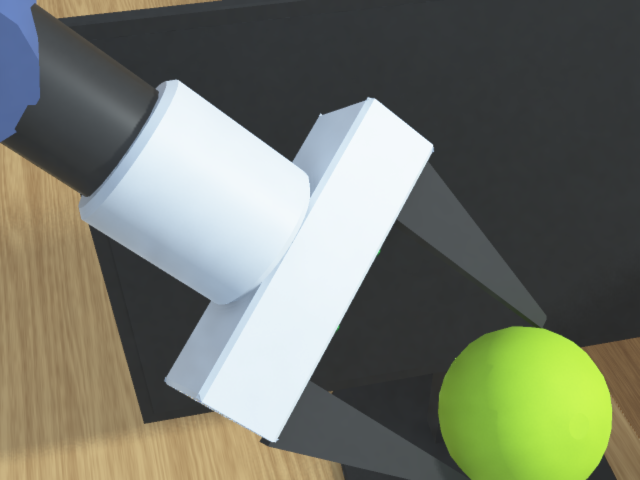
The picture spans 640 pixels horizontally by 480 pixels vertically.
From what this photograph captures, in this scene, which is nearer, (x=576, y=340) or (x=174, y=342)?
(x=174, y=342)

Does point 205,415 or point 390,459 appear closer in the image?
point 390,459

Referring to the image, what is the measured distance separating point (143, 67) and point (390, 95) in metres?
0.13

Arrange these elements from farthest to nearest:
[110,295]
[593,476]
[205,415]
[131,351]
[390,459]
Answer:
1. [205,415]
2. [593,476]
3. [131,351]
4. [110,295]
5. [390,459]

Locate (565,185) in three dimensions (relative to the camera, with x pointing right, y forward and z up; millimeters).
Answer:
(152, 525, 34)

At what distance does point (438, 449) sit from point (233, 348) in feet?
1.52

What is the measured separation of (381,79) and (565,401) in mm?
191

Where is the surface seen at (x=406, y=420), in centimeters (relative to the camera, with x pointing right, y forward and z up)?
(7.6, 74.2, -15.8)

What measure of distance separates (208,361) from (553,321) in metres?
0.38

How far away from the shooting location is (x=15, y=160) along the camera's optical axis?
3.369 ft

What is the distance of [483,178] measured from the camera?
50.6 centimetres

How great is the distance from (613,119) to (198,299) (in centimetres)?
27.2

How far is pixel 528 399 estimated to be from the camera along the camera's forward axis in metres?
0.34

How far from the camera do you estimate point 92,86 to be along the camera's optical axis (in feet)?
0.92

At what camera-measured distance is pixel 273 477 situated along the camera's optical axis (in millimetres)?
715

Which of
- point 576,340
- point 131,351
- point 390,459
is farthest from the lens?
point 576,340

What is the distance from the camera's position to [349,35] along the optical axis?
420 mm

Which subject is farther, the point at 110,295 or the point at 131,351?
the point at 131,351

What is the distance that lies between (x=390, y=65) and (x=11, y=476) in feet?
1.65

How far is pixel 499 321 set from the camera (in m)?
0.61

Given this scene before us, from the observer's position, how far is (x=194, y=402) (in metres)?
0.60

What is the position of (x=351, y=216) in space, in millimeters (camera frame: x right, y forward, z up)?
(12, 321, 9)

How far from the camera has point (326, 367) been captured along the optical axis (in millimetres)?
603
